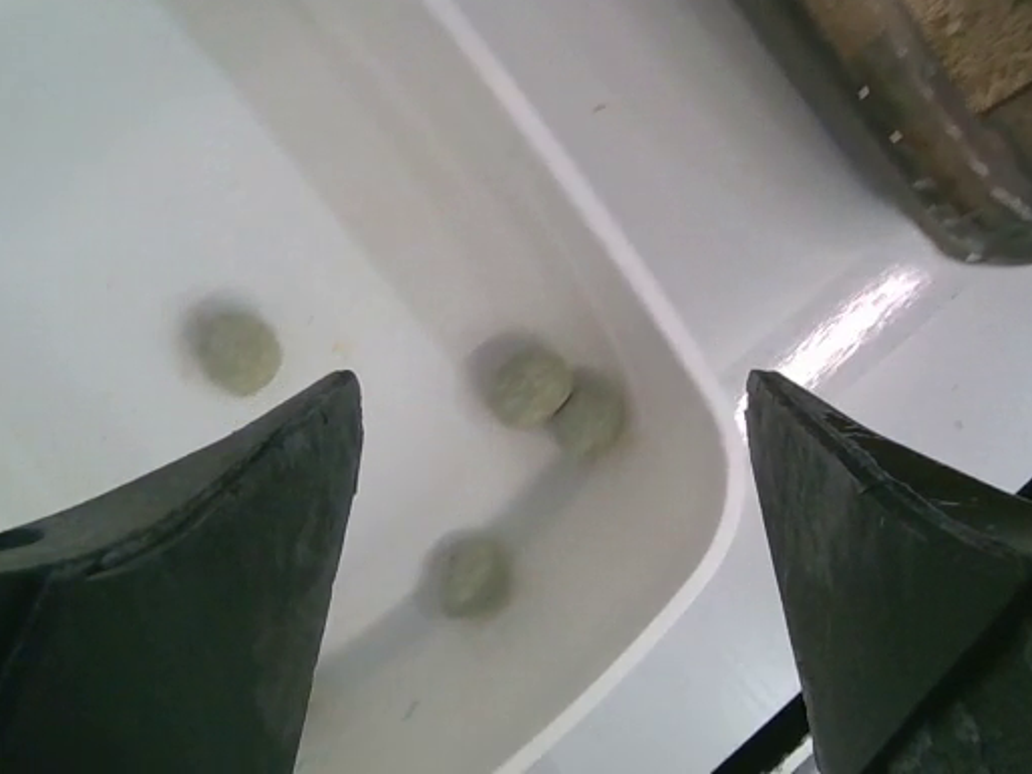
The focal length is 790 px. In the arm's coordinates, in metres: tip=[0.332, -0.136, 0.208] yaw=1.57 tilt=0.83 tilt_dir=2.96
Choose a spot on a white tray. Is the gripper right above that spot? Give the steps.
White tray: pixel (95, 151)
Going straight down, the gripper lands at: (469, 310)
Error right in the picture ≈ -0.145 m
Error up in the picture ≈ 0.067 m
Picture right, in the arm's axes = (cos(yaw), sin(yaw)) = (cos(1.57), sin(1.57)) = (0.001, 1.000)
Picture up, in the arm's axes = (-sin(yaw), cos(yaw)) = (-1.000, 0.001)
Move = error right × picture right + error up × picture up = -0.145 × (0.001, 1.000) + 0.067 × (-1.000, 0.001) = (-0.067, -0.145) m
Goal = tip + move = (0.332, -0.136) + (-0.067, -0.145) = (0.265, -0.281) m
Length of the move = √((-0.067)² + (-0.145)²) = 0.160 m
Lined up (within 0.02 m)? 0.160 ≥ 0.02, so no
